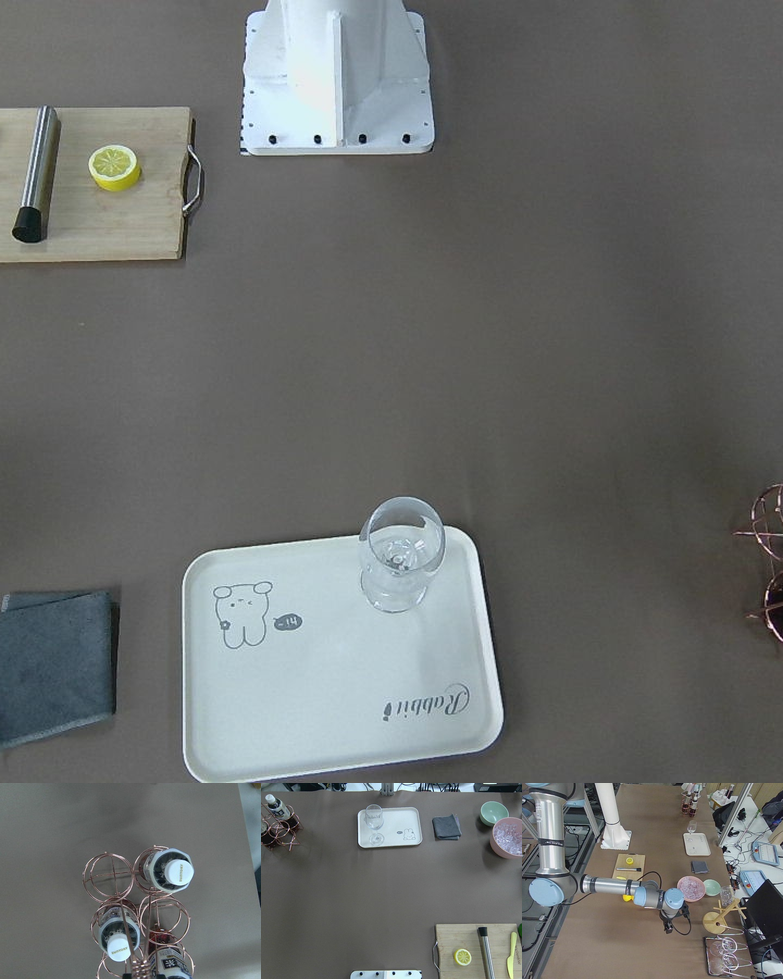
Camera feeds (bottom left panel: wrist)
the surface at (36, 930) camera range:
459 millimetres.
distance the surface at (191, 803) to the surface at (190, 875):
240 millimetres.
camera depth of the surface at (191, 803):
416 millimetres.
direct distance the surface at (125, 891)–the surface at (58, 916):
175 millimetres.
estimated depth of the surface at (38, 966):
467 millimetres.
